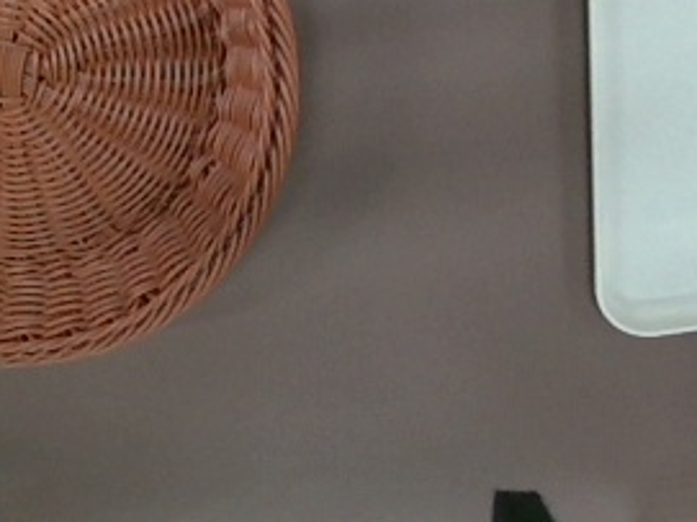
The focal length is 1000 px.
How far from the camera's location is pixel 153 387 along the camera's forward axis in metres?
0.581

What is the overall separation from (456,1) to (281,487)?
0.307m

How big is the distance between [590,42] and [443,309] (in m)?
0.168

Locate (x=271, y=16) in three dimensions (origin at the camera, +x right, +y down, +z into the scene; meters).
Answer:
(-0.035, -0.110, 0.442)

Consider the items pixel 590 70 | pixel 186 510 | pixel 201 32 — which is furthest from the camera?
pixel 186 510

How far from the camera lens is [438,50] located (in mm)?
515

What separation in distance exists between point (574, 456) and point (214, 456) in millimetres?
218

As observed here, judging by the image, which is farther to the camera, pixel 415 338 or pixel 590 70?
pixel 415 338

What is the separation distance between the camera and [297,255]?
21.85 inches

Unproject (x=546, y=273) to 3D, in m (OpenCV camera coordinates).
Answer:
(0.110, 0.006, 0.573)

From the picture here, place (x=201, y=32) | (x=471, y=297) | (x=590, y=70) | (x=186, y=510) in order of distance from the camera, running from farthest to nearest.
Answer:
1. (x=186, y=510)
2. (x=471, y=297)
3. (x=590, y=70)
4. (x=201, y=32)

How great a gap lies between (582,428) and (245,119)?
0.944ft

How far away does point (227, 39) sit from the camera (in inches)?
18.99

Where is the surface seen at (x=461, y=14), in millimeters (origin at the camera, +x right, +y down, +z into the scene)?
(57, -127, 508)

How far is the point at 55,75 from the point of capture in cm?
48.5

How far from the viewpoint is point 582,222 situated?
56.2 centimetres

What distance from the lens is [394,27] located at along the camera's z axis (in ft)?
1.665

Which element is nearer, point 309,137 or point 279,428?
point 309,137

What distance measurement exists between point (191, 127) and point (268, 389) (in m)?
0.170

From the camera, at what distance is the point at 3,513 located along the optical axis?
0.609 meters

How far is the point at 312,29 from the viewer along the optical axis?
504 mm

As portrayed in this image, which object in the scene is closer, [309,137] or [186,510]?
[309,137]

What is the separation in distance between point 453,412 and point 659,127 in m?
0.202
